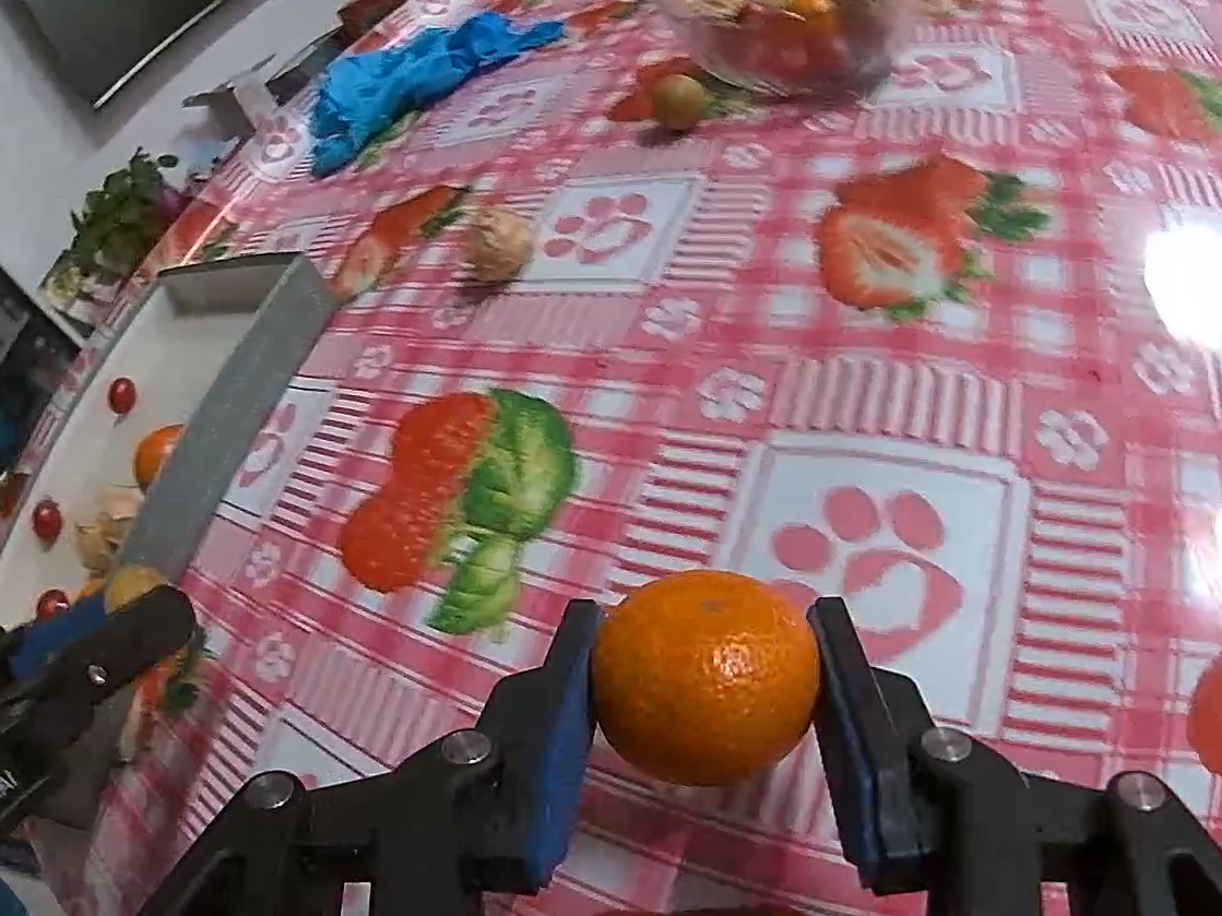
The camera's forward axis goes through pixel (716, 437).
With axes x right, y down, z forward, give the vector in millimeters that goes from the camera to the orange mandarin. -> (1, 33, 95)
